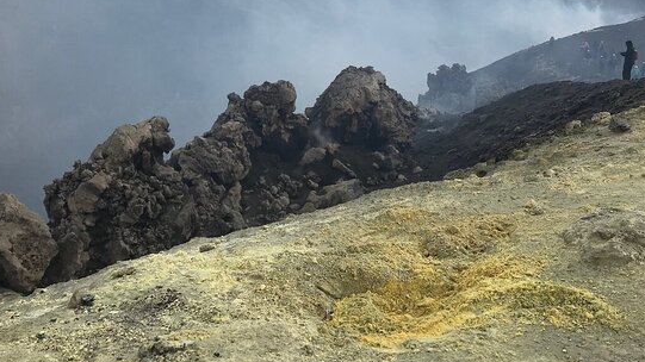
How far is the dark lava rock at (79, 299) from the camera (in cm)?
697.3
